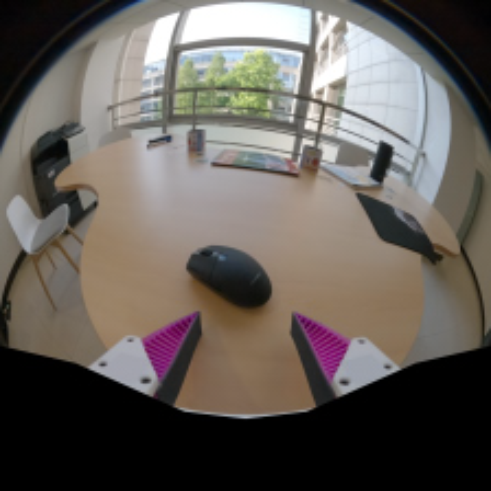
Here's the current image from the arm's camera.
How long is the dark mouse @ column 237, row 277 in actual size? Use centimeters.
about 10.3 centimeters
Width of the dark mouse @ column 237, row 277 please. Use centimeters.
about 5.0 centimeters
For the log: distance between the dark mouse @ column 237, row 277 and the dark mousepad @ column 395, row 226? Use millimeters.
about 477 millimeters
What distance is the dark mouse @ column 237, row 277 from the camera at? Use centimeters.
about 20.5 centimeters
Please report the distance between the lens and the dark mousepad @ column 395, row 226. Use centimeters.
about 40.7 centimeters
